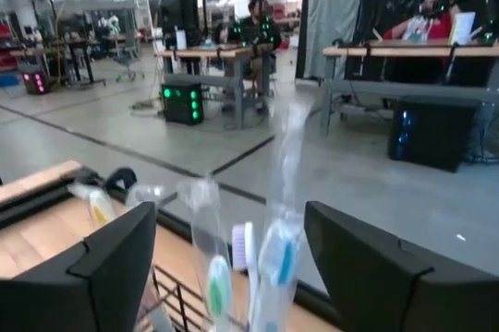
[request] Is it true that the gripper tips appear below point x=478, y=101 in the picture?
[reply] Yes.
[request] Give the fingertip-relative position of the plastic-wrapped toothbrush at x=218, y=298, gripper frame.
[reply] Shift 0.4 cm to the left, 6.8 cm down and 2.9 cm forward.
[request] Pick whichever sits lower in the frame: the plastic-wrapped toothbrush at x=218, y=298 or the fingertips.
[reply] In the frame, the plastic-wrapped toothbrush at x=218, y=298 appears lower than the fingertips.
